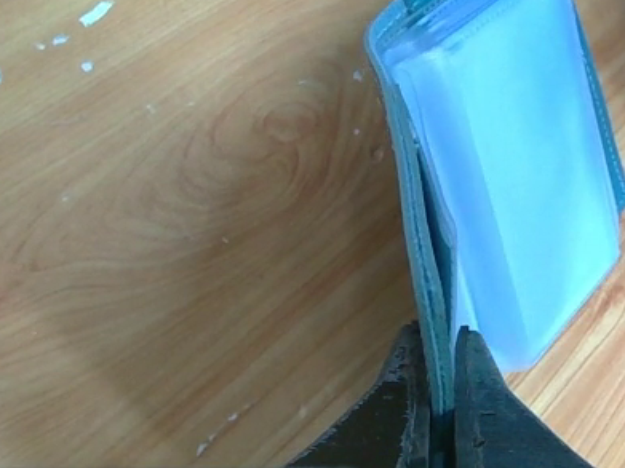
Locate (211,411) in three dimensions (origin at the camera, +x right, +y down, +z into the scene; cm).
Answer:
(-2.3, 4.2, 17.0)

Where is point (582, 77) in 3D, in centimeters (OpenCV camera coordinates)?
(6.9, -4.1, 17.0)

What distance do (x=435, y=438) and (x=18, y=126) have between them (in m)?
0.121

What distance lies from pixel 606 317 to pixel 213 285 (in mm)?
129

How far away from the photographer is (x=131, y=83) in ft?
0.575

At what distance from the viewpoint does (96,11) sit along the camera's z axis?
17.5 centimetres

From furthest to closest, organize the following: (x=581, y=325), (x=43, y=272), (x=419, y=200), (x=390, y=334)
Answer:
(x=581, y=325)
(x=390, y=334)
(x=43, y=272)
(x=419, y=200)

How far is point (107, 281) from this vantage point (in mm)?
167

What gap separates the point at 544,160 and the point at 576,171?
0.014m

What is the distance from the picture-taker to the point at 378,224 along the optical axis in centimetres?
19.2

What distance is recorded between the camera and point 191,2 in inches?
7.22

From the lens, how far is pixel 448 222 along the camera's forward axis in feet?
0.495

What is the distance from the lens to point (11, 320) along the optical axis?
15.9 centimetres

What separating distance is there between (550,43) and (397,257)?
0.230ft

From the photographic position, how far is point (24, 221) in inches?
6.42

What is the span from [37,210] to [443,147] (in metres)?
0.089

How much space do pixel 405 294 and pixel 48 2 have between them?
11.1 centimetres

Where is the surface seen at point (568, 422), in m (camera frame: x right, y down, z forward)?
(0.080, 0.060, 0.206)

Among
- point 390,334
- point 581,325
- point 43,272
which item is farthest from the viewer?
point 581,325

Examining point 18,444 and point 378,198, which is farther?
point 378,198

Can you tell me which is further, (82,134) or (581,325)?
(581,325)

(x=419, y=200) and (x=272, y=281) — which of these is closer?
(x=419, y=200)

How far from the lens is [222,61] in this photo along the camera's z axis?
0.184m
